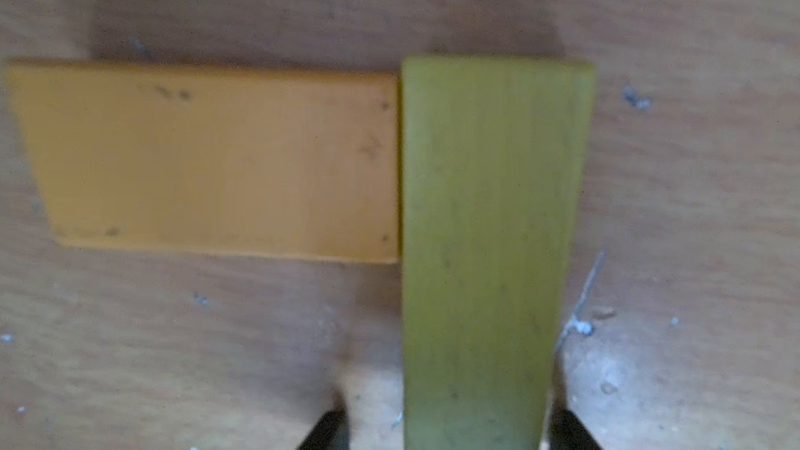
[request] how far to strafe and how far to raise or lower to aim at the orange-yellow block near (x=168, y=134)
[reply] 4.3 cm left, 7.2 cm up
